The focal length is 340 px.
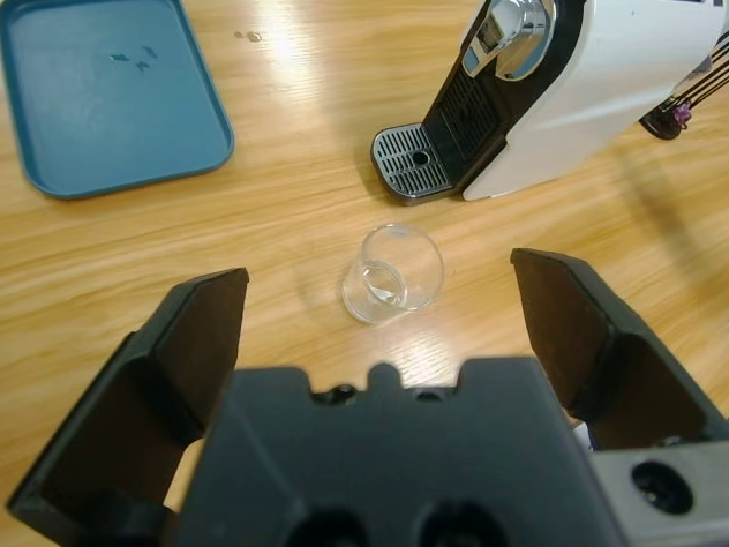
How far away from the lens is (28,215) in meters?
0.283

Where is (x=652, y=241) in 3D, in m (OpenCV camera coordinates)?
(0.404, -0.045, 0.471)

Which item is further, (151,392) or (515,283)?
(515,283)

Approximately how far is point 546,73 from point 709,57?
22.6 centimetres

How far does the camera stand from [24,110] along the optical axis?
30.6cm

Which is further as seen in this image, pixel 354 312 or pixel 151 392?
pixel 354 312

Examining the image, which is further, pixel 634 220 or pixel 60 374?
pixel 634 220

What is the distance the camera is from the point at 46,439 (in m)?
0.239

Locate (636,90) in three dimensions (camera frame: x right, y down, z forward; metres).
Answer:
(0.231, -0.156, 0.291)

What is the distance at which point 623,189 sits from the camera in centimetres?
48.7

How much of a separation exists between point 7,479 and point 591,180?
67.3cm

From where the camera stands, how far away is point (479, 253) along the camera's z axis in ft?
1.269

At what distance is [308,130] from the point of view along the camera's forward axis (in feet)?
1.243

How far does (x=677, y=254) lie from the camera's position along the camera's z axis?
0.478 meters

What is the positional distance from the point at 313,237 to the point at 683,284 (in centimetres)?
51.3

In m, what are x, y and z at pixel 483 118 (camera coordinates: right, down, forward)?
(0.105, -0.137, 0.308)

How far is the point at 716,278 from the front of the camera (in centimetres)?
48.6

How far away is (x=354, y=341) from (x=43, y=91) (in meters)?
0.362

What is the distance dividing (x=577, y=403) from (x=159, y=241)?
32.5cm

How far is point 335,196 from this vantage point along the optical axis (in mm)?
363

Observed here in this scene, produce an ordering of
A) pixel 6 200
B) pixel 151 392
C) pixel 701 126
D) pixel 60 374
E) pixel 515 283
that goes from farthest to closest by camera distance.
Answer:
pixel 701 126, pixel 515 283, pixel 6 200, pixel 60 374, pixel 151 392

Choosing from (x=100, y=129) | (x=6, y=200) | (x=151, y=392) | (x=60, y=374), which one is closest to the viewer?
(x=151, y=392)

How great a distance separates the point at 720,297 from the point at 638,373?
0.620 metres
